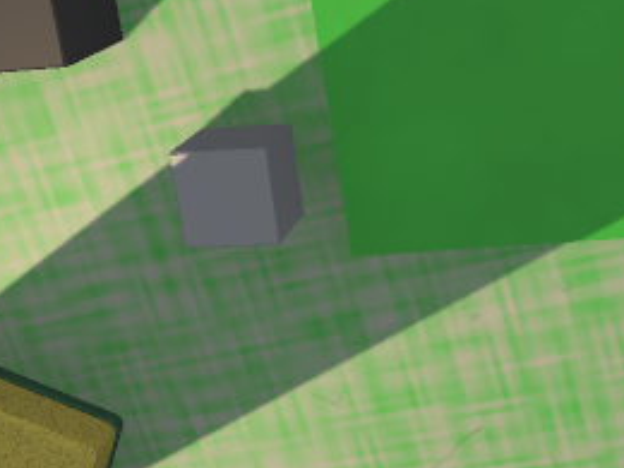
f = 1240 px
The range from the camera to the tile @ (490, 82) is thirty-seven centimetres.
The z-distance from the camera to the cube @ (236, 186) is thirty-eight centimetres.
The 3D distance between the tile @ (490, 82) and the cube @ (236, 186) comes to eight centimetres.
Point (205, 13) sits thirty-nine centimetres from the camera.
